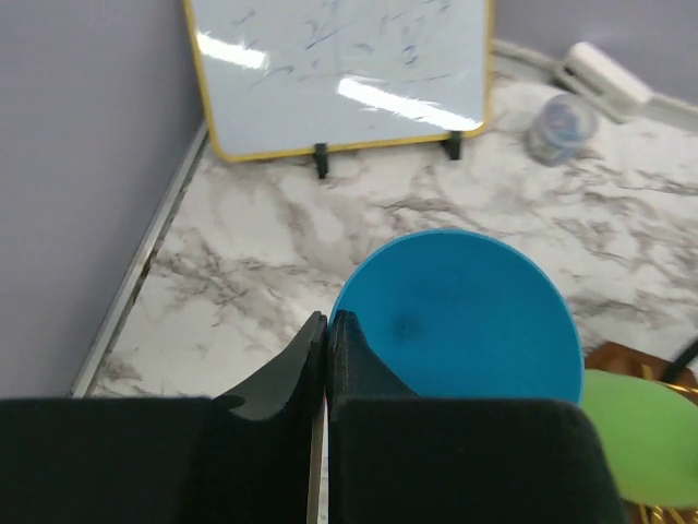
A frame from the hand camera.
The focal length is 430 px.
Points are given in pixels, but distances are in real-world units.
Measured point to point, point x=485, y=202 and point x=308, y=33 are 25.6 cm apart.
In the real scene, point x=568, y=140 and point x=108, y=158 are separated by 45.9 cm, point to point.
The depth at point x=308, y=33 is 41.7 cm.
